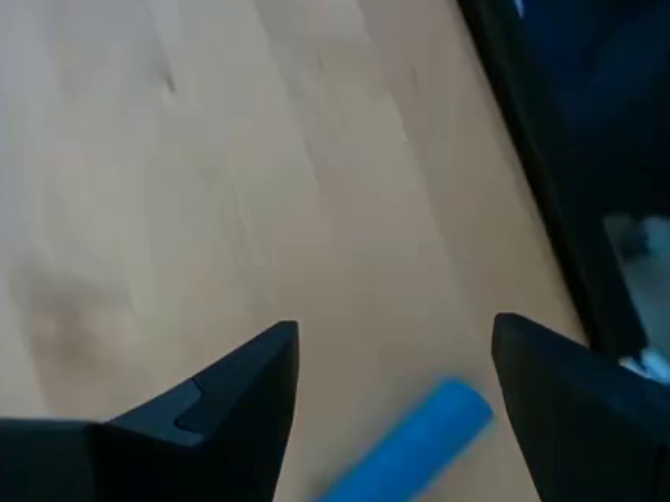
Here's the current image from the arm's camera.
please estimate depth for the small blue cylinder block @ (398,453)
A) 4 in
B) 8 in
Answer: B)
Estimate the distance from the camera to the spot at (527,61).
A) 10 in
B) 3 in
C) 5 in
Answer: A)
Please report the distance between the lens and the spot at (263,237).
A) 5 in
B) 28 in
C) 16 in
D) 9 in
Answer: D)
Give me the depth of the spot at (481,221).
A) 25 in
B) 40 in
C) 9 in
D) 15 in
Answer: C)
